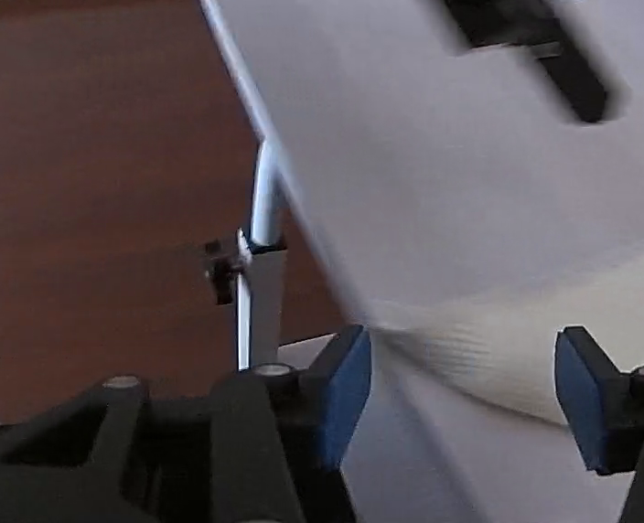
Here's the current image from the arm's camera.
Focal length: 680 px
| greater camera distance (the spot at (4, 62), the spot at (604, 506)) | The spot at (4, 62) |
| measured depth of the spot at (215, 120) | 134.4 cm |
| the spot at (359, 77) camera depth | 28.2 cm |
| the spot at (298, 105) depth beyond the spot at (392, 343) | 7.1 cm |
| point-to-point distance the spot at (359, 77)–the spot at (298, 105) | 3.7 cm |
| camera depth of the spot at (206, 50) | 151.5 cm |
| line length the spot at (4, 62) to the spot at (392, 343) | 152.9 cm |
| distance between the spot at (604, 506) and the spot at (206, 50) | 150.3 cm |
